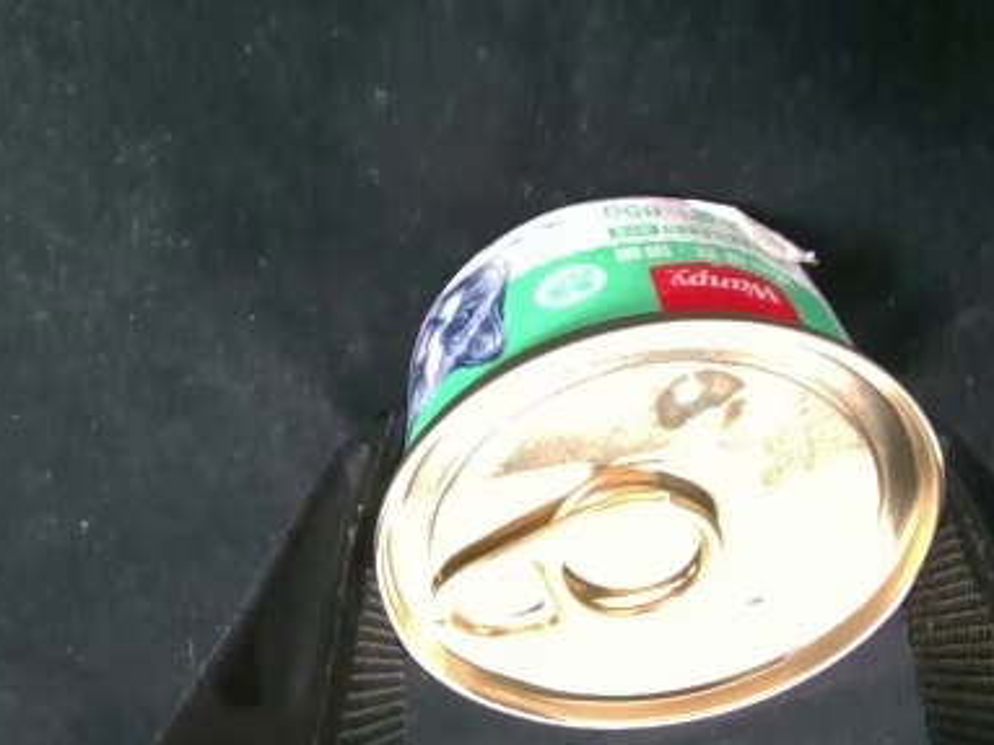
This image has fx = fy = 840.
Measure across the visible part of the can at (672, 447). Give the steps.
True span ~ 7.1 cm
Edge pixels: (613, 725), (724, 207)
Span in pixels = sqrt((724 - 613)**2 + (725 - 207)**2) = 530 px
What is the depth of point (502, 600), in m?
0.102
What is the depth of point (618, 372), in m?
0.086
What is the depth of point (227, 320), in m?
0.108
